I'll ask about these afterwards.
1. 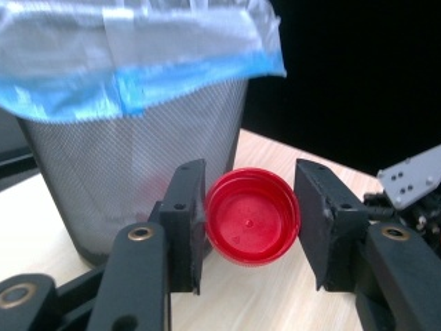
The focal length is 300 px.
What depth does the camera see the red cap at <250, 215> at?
97 mm
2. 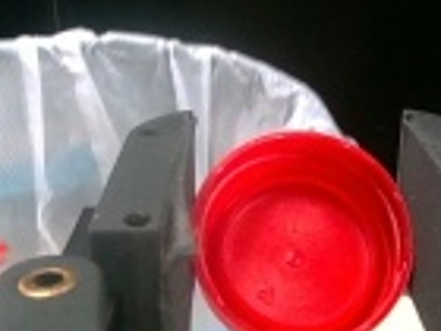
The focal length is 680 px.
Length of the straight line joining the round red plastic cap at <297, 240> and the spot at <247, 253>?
7 mm
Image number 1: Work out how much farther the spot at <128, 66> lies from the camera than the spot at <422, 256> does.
106 mm
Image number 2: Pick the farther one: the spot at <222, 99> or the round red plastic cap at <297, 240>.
The spot at <222, 99>
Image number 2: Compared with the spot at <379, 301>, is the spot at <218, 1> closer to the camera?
No
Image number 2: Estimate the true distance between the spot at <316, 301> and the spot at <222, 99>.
280 mm
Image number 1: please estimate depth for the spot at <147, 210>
265 mm
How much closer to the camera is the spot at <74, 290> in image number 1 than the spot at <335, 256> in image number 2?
33 mm
